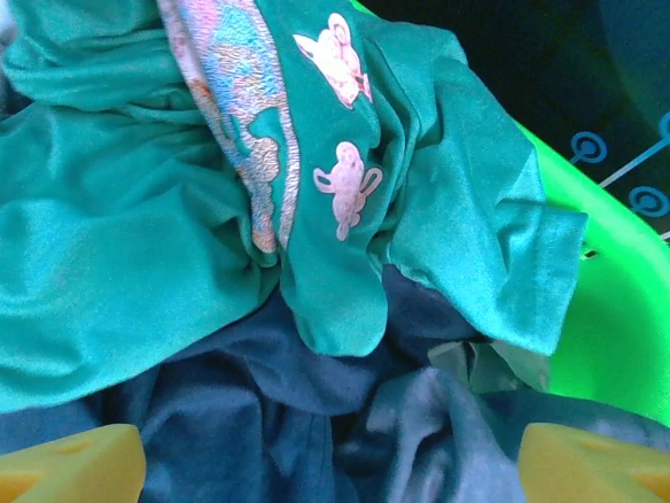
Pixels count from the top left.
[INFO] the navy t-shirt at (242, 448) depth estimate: 16.8 centimeters
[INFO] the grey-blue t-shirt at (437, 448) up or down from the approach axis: down
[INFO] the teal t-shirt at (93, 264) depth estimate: 13.8 centimeters
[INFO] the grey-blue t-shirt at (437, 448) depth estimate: 16.6 centimeters
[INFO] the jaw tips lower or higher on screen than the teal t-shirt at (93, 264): lower
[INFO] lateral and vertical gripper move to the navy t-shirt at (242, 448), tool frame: 3.2 centimeters to the left, 5.9 centimeters down
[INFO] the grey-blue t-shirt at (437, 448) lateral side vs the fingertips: right
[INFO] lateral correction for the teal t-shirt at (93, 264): 7.3 centimeters to the left
